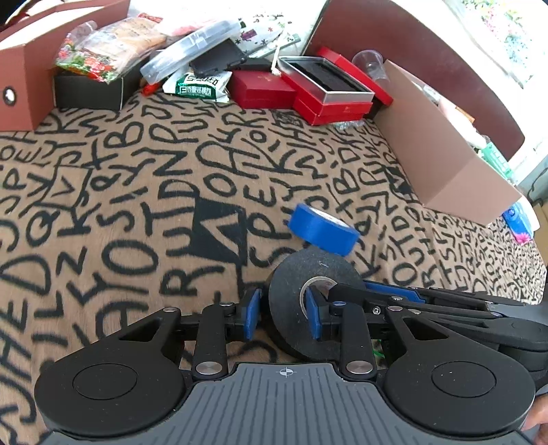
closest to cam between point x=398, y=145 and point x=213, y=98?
It's point x=213, y=98.

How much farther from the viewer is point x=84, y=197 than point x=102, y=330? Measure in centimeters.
Just about 3.9 cm.

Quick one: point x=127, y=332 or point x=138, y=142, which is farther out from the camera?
Probably point x=138, y=142.

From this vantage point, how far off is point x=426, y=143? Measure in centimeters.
Somewhere near 33.1 cm.

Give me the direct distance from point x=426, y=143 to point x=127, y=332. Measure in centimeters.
Just about 41.3 cm.

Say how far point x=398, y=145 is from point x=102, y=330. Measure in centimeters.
Looks like 46.0 cm.

